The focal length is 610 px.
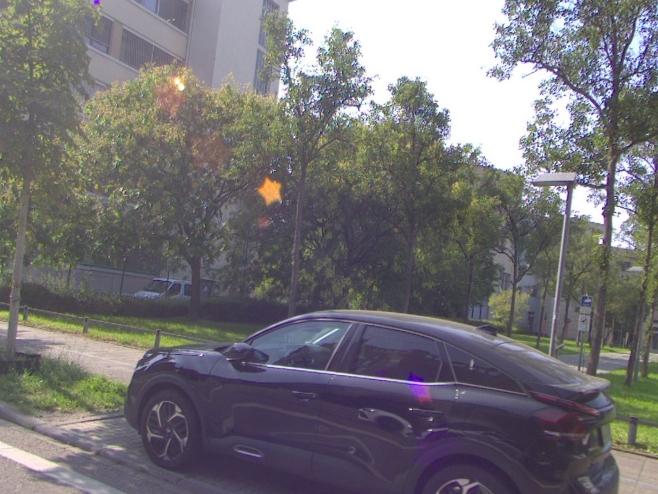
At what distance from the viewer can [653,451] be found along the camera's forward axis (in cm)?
768

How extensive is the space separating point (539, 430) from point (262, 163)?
1220 cm

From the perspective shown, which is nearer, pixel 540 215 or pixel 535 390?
pixel 535 390

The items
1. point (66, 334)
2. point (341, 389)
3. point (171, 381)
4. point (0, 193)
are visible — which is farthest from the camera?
point (0, 193)

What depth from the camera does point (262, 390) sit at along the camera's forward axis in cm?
465

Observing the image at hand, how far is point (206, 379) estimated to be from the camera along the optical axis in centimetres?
499

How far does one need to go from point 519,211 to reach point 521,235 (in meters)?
2.14

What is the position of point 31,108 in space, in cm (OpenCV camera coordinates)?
(-390, -173, 812)

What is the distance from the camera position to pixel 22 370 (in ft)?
25.9

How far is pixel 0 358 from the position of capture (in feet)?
27.4

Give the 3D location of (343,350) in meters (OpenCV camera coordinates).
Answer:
(0.11, 0.77, 4.62)

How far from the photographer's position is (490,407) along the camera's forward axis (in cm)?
386

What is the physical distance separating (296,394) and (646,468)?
16.0ft

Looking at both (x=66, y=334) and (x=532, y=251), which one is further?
(x=532, y=251)

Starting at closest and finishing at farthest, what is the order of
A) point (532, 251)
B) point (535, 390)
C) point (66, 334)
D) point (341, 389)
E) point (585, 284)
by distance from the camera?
point (535, 390) < point (341, 389) < point (66, 334) < point (532, 251) < point (585, 284)

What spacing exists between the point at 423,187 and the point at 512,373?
15.3 m

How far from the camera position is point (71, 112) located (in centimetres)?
765

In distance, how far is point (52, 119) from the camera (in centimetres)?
770

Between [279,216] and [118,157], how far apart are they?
11540 mm

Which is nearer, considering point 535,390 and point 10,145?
point 535,390

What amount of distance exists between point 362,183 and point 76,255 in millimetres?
9198

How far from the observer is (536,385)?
13.1 ft

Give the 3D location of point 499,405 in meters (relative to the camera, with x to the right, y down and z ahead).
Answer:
(1.09, 0.98, 3.85)
